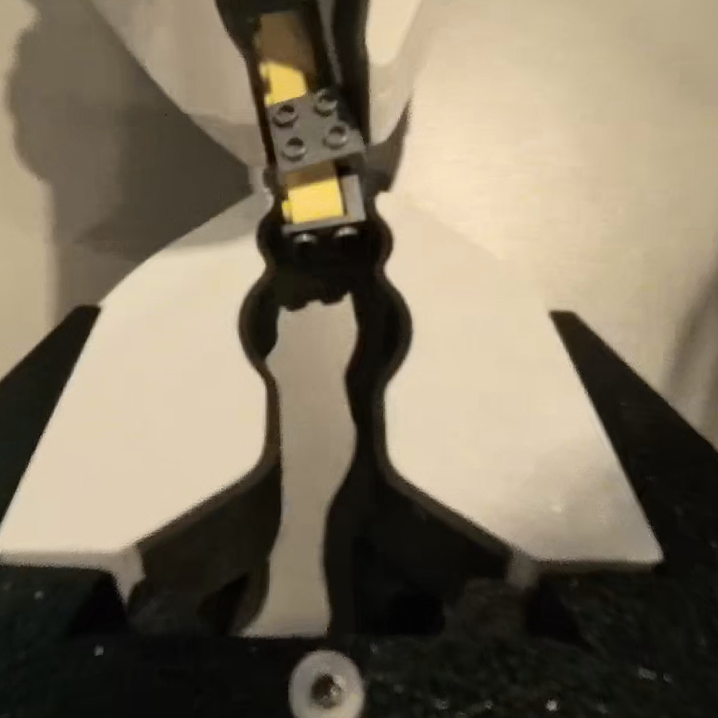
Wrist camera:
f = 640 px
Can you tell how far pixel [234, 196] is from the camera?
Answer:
0.146 m
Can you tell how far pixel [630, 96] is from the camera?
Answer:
0.147 m
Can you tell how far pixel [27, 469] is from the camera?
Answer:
0.072 m
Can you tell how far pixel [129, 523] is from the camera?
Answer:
0.068 m
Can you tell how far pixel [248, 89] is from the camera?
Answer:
0.102 m
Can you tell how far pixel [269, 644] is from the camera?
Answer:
0.058 m
